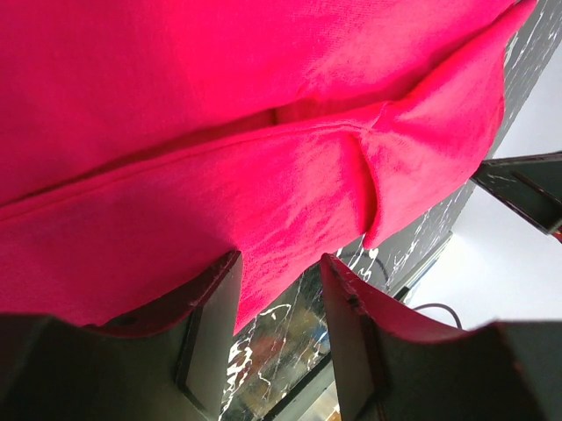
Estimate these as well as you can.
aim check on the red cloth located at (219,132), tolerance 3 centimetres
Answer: No.
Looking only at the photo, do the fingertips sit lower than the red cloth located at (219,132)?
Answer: Yes.
